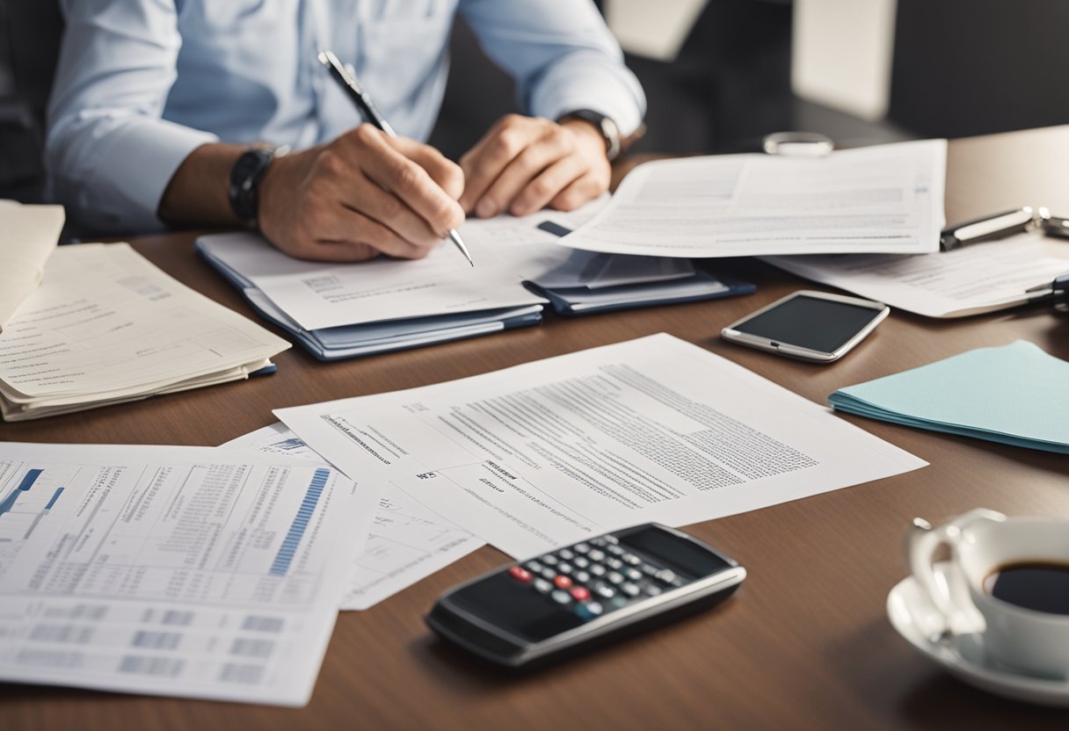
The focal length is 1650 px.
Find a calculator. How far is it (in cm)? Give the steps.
Position in the image: (583, 593)
Edge pixels: (432, 628), (733, 561)
Span in the image = sqrt((733 - 432)**2 + (628 - 561)**2) = 308 px
Real span ~ 11.8 cm
Depth = focal length * real span / span in the image = 1650 * 11.8 / 308 = 63.2 cm
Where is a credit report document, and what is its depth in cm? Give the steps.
Position in the image: (597, 445)
Edge pixels: (287, 424), (923, 462)
Span in the image = sqrt((923 - 287)**2 + (462 - 424)**2) = 637 px
Real span ~ 28.8 cm
Depth = focal length * real span / span in the image = 1650 * 28.8 / 637 = 74.6 cm
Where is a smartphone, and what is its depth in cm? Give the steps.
Position in the image: (808, 326)
Edge pixels: (721, 335), (890, 311)
Span in the image = sqrt((890 - 721)**2 + (335 - 311)**2) = 171 px
Real span ~ 8.9 cm
Depth = focal length * real span / span in the image = 1650 * 8.9 / 171 = 85.9 cm
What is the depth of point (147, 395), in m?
0.798
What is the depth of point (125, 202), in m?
1.091
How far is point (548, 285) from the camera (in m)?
0.911
